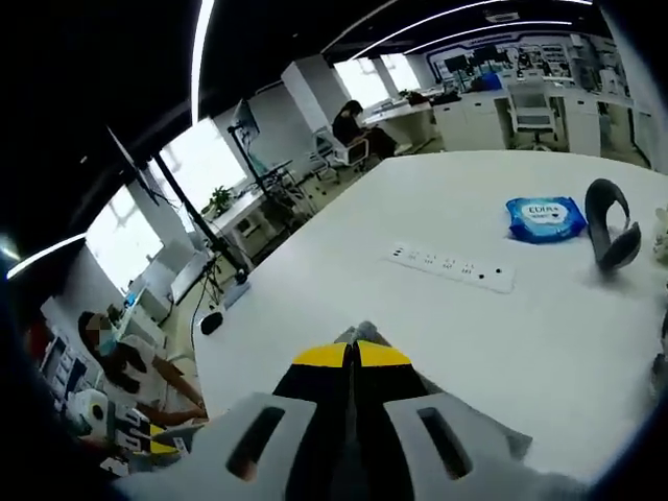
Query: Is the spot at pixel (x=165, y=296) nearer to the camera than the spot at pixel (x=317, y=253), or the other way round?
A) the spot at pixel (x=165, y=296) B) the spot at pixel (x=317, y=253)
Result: B) the spot at pixel (x=317, y=253)
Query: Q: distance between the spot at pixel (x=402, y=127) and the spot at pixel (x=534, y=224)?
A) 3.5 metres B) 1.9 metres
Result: A) 3.5 metres
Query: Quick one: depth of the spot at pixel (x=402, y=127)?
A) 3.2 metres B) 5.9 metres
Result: A) 3.2 metres
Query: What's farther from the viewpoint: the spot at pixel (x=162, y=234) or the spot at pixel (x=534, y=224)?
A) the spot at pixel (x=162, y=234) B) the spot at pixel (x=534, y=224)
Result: A) the spot at pixel (x=162, y=234)
